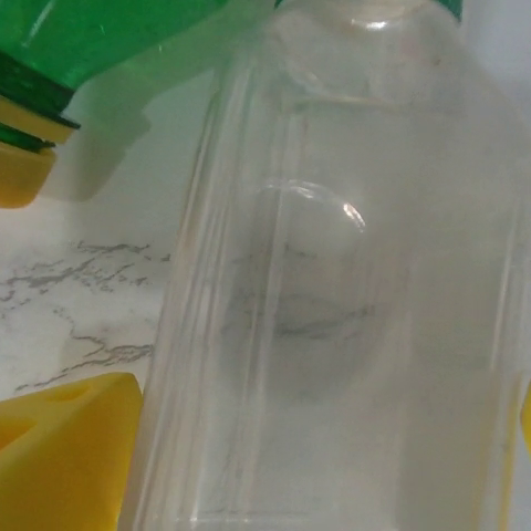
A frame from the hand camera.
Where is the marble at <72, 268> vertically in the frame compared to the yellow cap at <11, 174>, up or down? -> down
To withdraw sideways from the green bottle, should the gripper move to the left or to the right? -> right
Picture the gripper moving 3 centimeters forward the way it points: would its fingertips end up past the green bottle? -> Yes
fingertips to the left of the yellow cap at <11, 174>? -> No
